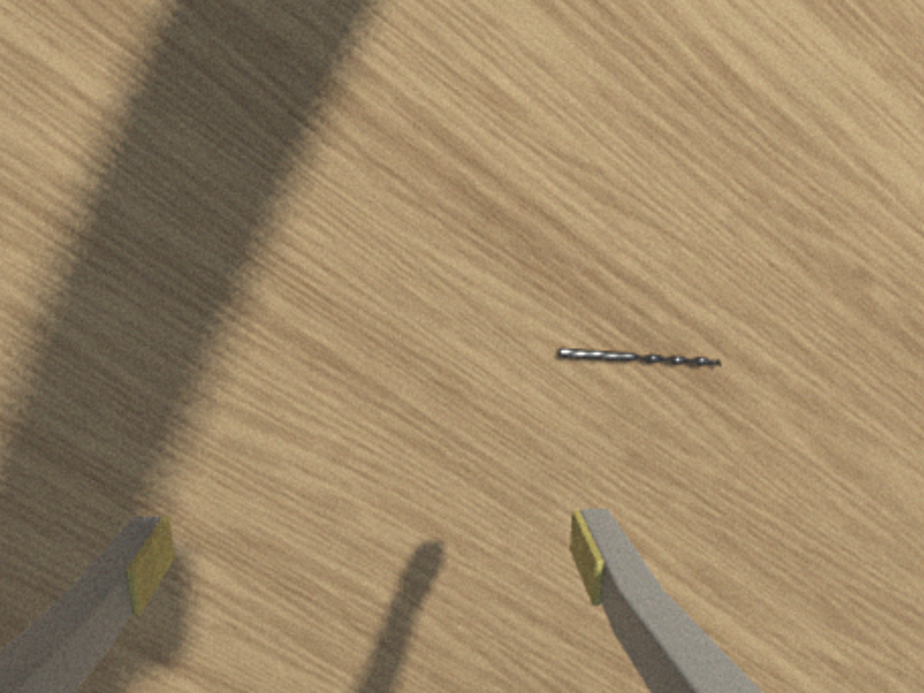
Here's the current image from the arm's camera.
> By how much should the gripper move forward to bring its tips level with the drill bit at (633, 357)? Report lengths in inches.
roughly 3.3 in
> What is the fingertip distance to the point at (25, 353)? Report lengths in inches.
roughly 6.1 in
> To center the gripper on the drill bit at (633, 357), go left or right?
right
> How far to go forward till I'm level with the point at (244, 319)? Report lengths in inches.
roughly 3.4 in
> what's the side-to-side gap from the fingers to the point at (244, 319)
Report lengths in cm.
4.9 cm to the left
